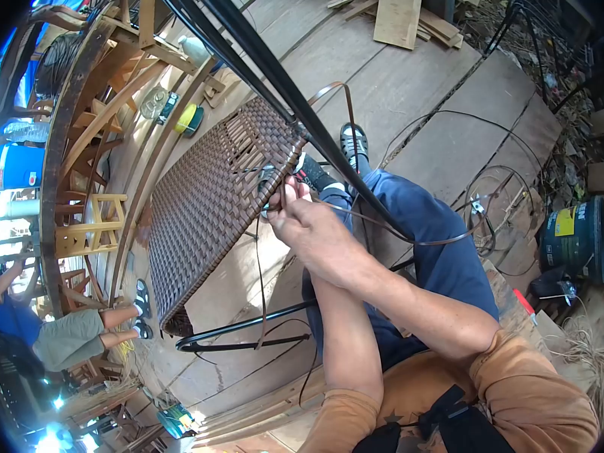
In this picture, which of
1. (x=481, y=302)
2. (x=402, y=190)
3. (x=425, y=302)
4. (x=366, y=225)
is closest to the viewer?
(x=425, y=302)

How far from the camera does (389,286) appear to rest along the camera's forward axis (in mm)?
201

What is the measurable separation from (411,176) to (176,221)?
69.4 cm

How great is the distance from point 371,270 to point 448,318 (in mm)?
108

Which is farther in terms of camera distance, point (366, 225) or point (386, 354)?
point (366, 225)

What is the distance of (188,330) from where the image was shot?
14.93 inches

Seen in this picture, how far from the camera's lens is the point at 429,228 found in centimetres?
39.1

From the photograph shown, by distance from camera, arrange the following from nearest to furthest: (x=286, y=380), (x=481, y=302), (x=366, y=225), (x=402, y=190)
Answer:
(x=481, y=302) → (x=402, y=190) → (x=366, y=225) → (x=286, y=380)

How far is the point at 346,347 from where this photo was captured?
28.6 centimetres

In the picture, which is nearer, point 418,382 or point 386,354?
point 418,382

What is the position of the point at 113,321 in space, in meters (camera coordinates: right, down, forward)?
(-1.177, 0.573, 0.991)

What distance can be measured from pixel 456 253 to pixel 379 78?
0.711m

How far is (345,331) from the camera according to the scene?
0.967 ft

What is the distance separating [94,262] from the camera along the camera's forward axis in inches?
65.44

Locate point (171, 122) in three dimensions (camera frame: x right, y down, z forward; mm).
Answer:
(-568, -454, 818)

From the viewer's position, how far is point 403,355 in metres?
0.363

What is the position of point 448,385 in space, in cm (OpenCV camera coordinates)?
(21.0, 22.6, 22.3)

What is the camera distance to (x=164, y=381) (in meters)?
1.397

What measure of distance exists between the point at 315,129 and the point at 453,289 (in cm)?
36.6

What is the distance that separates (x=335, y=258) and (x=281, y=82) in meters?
0.153

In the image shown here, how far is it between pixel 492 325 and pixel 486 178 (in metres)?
0.683

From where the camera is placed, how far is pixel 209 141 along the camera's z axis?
0.426m
